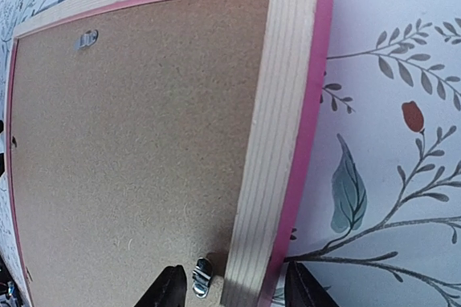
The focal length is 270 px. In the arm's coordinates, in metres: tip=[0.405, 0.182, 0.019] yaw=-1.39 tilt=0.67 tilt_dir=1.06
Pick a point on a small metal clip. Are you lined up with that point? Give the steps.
Small metal clip: at (202, 272)
Spot straight below the gripper: (233, 277)
Error right in the image ≈ -0.016 m
Error up in the image ≈ -0.003 m
Image right, in the arm's axes = (cos(yaw), sin(yaw)) = (cos(-1.39), sin(-1.39)) = (0.180, -0.984)
Image up, in the arm's axes = (-sin(yaw), cos(yaw)) = (0.984, 0.180)
Move = error right · image right + error up · image up = -0.016 · (0.180, -0.984) + (-0.003) · (0.984, 0.180) = (-0.006, 0.015) m
Target = tip + move = (0.405, 0.182) + (-0.006, 0.015) = (0.399, 0.197) m
Distance to move = √((-0.006)² + 0.015²) = 0.016 m
Lined up (within 0.02 m)? 0.016 < 0.02, so yes
